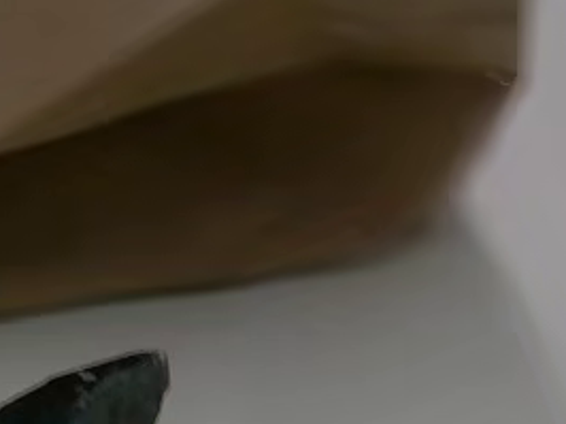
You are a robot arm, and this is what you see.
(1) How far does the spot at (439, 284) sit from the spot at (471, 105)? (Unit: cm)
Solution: The Euclidean distance from the spot at (471, 105) to the spot at (439, 284) measures 4.5 cm.
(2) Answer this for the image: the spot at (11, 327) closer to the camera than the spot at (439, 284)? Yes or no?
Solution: yes
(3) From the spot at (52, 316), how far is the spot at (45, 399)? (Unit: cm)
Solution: The vector from the spot at (52, 316) to the spot at (45, 399) has a length of 8.4 cm.
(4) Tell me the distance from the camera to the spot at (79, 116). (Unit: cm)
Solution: Relative to the camera, the spot at (79, 116) sits at a depth of 13.9 cm.
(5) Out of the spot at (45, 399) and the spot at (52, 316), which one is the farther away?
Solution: From the camera's viewpoint, the farther of the spot at (45, 399) and the spot at (52, 316) is the spot at (52, 316).
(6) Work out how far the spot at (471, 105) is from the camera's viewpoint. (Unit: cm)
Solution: The scene depth at the spot at (471, 105) is 17.8 cm.
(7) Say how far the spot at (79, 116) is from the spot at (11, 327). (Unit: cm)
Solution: The distance separating the spot at (79, 116) and the spot at (11, 327) is roughly 4.6 cm.
